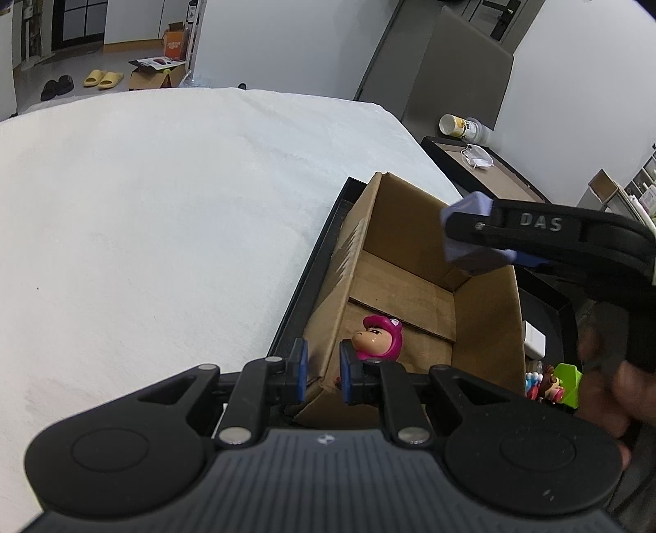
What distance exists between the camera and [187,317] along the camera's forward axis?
237 millimetres

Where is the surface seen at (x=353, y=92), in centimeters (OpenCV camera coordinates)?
(17.2, -107.1, 156.2)

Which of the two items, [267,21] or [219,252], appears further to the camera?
[267,21]

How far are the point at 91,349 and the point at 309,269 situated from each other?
212 mm

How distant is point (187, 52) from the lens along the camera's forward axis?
1251 millimetres

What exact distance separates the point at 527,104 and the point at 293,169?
0.905 m

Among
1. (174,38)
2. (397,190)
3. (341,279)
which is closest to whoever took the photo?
(341,279)

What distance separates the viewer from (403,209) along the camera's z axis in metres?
0.285

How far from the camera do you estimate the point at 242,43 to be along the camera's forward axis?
1.120 meters

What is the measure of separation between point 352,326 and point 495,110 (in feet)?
3.301

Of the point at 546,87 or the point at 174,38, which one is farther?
the point at 174,38

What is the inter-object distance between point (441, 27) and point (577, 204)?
64.2 cm

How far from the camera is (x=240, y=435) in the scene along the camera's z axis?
0.059m

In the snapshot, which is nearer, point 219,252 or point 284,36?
point 219,252

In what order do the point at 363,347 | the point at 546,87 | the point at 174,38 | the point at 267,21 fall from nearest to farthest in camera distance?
the point at 363,347 < the point at 546,87 < the point at 267,21 < the point at 174,38

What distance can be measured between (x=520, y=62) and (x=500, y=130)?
0.287m

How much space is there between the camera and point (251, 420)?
64 mm

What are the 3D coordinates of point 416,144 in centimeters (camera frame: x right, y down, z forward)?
(19.7, -27.9, 59.1)

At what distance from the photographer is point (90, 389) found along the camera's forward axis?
172 mm

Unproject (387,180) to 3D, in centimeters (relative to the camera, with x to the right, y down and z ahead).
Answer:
(5.7, -8.4, 26.0)

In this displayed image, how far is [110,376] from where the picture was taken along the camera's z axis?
185mm

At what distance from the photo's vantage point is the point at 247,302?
265 millimetres

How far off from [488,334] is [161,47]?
2.695 metres
